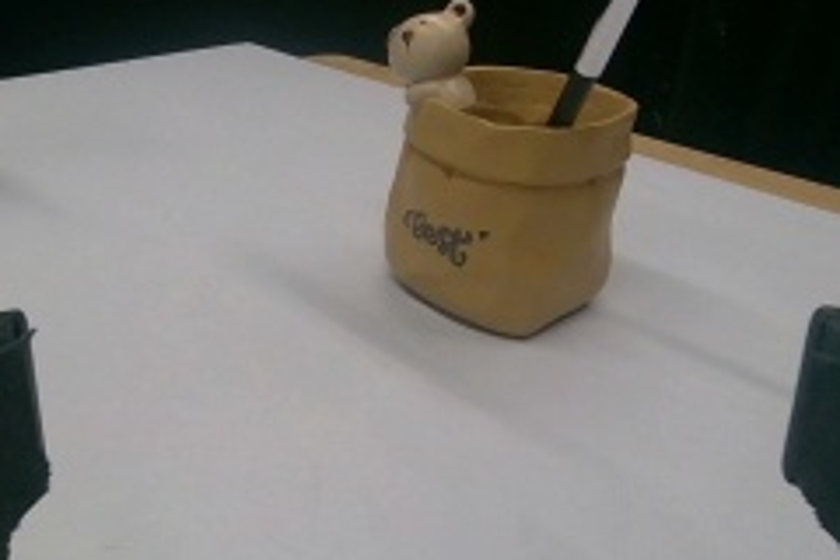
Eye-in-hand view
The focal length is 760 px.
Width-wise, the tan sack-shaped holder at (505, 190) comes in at 8cm.
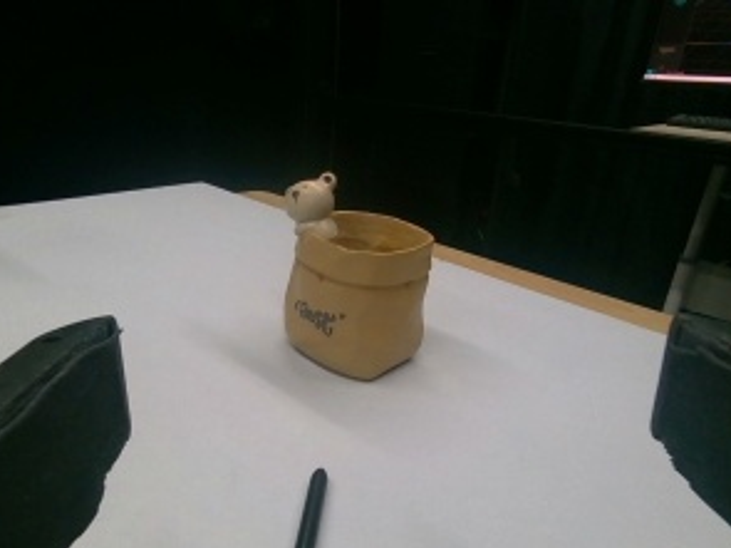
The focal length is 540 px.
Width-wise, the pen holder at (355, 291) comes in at 8cm.
